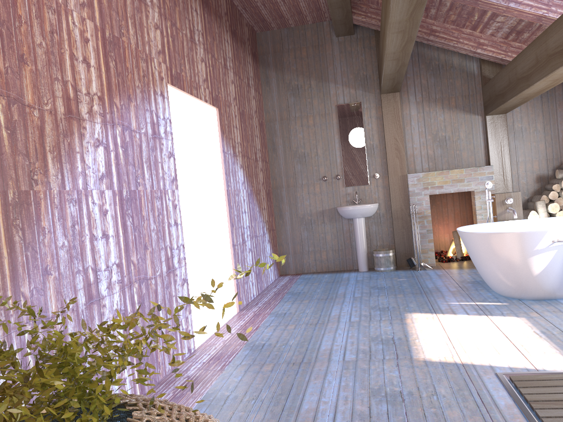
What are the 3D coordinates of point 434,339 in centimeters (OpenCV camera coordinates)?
(112, 94, 356)

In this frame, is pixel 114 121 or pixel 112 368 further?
pixel 114 121

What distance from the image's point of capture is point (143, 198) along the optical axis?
130 inches

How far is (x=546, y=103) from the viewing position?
6.58 m

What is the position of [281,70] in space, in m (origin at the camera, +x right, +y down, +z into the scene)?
(0.00, -2.08, 7.21)

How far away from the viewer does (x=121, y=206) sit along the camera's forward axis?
9.91 ft

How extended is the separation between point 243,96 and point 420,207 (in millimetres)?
2836

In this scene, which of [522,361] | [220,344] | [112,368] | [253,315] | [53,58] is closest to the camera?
[112,368]

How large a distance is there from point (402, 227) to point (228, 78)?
3.18m

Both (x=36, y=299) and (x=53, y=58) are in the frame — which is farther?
(x=53, y=58)

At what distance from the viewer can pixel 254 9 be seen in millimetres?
6351

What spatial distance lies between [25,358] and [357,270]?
17.6ft

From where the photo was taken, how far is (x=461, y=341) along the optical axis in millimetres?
3461

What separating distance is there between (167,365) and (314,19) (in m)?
5.34

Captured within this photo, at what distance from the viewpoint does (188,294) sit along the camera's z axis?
12.8 ft

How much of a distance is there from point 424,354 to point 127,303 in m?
1.97

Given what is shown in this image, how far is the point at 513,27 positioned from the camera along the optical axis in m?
5.57

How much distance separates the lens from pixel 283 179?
7274mm

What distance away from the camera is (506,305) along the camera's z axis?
4312 millimetres

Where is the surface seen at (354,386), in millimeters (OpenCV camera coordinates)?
(430, 1027, 2859)

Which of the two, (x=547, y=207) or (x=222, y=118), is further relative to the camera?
(x=547, y=207)

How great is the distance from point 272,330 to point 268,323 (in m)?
0.27

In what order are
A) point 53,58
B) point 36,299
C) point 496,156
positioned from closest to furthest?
point 36,299 < point 53,58 < point 496,156
